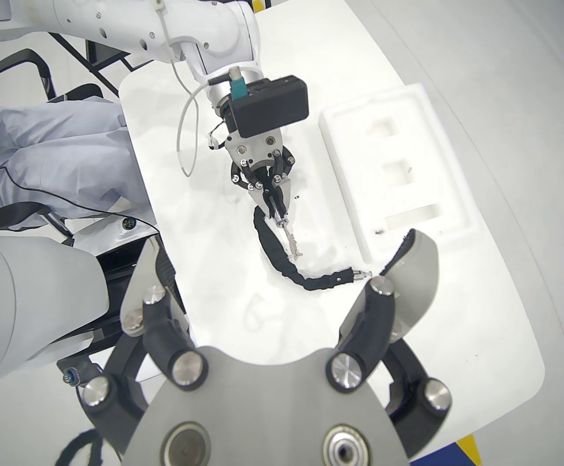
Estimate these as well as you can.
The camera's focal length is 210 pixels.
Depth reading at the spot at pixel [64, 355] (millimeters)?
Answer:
372
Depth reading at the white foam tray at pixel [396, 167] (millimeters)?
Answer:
388
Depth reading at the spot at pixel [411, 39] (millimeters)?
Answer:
1109
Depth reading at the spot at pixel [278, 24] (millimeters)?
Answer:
477
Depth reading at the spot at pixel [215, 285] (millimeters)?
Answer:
414
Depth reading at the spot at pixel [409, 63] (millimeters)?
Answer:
1089
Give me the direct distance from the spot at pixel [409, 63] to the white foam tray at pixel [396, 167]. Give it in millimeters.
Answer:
1158
